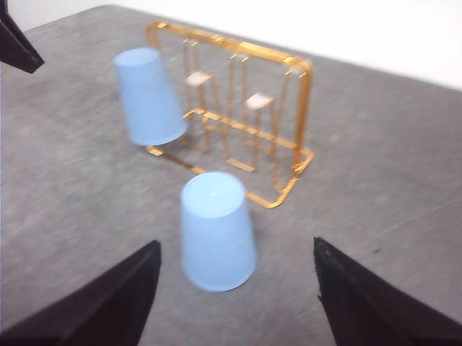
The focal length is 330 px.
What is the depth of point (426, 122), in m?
0.536
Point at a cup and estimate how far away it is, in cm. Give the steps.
Pixel: (156, 122)
Opposite edges: (140, 47), (160, 143)
Span in pixels = sqrt((160 - 140)^2 + (143 - 47)^2) = 98 px
Physical span: about 12.2 cm
Depth = focal length * physical span / span in pixels = 330 * 12.2 / 98 = 41.1 cm
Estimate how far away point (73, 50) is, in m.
0.748
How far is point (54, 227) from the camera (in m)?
0.397
